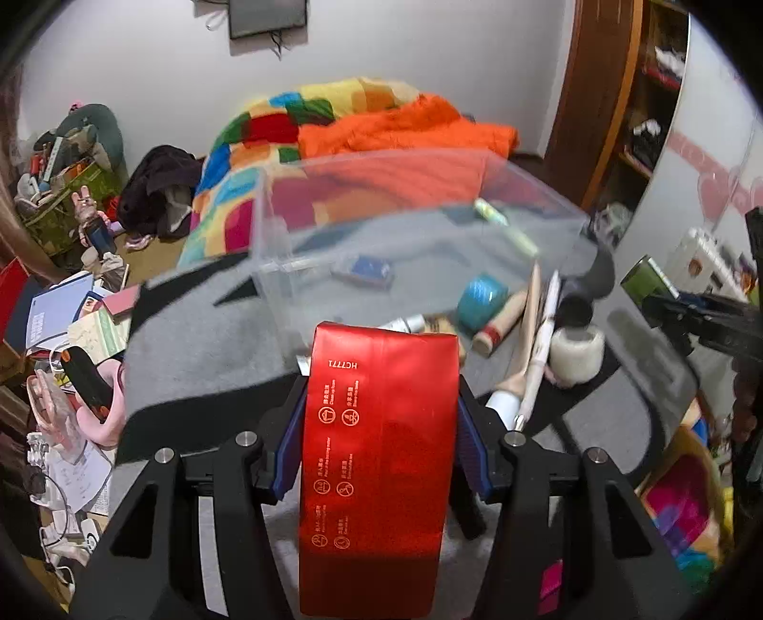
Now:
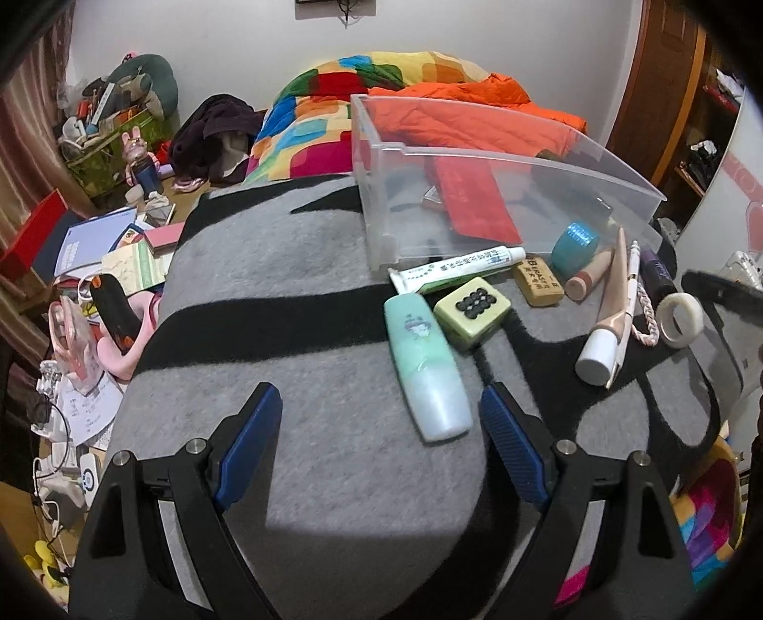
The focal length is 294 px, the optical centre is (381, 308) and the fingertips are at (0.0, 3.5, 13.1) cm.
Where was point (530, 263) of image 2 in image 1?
[432, 327]
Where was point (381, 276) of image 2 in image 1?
[292, 364]
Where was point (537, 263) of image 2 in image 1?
[439, 325]
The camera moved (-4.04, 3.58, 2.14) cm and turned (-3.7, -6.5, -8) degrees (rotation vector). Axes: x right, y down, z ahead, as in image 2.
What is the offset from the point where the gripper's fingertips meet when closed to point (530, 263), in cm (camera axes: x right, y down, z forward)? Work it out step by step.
Same point in image 1: (432, 327)
Lens distortion: too large to triangulate
Estimated depth: about 17.0 cm
Right of the camera: about 9.5 cm
Down from the camera: about -2.8 cm
From the fingertips = (right, down, depth) - fingertips = (9.5, -2.8, 17.0) - (0.0, 3.5, 13.1) = (9.5, -6.3, 3.9) cm
Between the fingers? no
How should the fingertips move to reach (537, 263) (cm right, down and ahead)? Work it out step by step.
Same point in image 1: (439, 325)
Lens distortion: too large to triangulate
Estimated depth: about 17.1 cm
Right of the camera: about 10.1 cm
Down from the camera: about -2.9 cm
From the fingertips = (right, down, depth) - fingertips = (10.1, -2.9, 17.1) - (0.0, 3.5, 13.1) = (10.1, -6.4, 4.0) cm
Between the fingers? no
